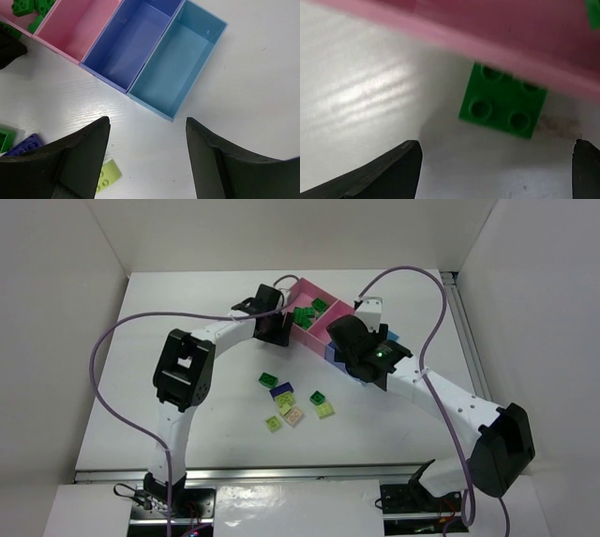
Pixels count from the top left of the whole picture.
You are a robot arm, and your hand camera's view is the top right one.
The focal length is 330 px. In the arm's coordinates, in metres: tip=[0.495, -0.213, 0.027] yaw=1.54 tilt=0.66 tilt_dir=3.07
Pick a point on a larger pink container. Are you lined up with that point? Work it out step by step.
Larger pink container: pixel (482, 10)
Going straight down, the gripper lands at: (484, 146)
Gap right in the picture ≈ -0.001 m
Gap up in the picture ≈ 0.061 m
Picture right, in the arm's axes = (cos(yaw), sin(yaw)) = (cos(1.54), sin(1.54)) = (0.031, 1.000)
Picture up, in the arm's axes = (-sin(yaw), cos(yaw)) = (-1.000, 0.031)
Move = gap right × picture right + gap up × picture up = -0.001 × (0.031, 1.000) + 0.061 × (-1.000, 0.031) = (-0.061, 0.001) m
New position = tip + move = (0.495, -0.213) + (-0.061, 0.001) = (0.434, -0.212) m
Length of the move = √((-0.061)² + 0.001²) = 0.061 m
Lined up (within 0.02 m)? 0.061 ≥ 0.02, so no
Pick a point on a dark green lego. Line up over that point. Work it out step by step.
Dark green lego: pixel (505, 97)
Going straight down, the gripper lands at: (484, 146)
Gap right in the picture ≈ 0.009 m
Gap up in the picture ≈ 0.027 m
Picture right, in the arm's axes = (cos(yaw), sin(yaw)) = (cos(1.54), sin(1.54)) = (0.031, 1.000)
Picture up, in the arm's axes = (-sin(yaw), cos(yaw)) = (-1.000, 0.031)
Move = gap right × picture right + gap up × picture up = 0.009 × (0.031, 1.000) + 0.027 × (-1.000, 0.031) = (-0.027, 0.010) m
New position = tip + move = (0.495, -0.213) + (-0.027, 0.010) = (0.468, -0.203) m
Length of the move = √((-0.027)² + 0.010²) = 0.029 m
Already lined up (within 0.02 m)? 0.029 ≥ 0.02, so no
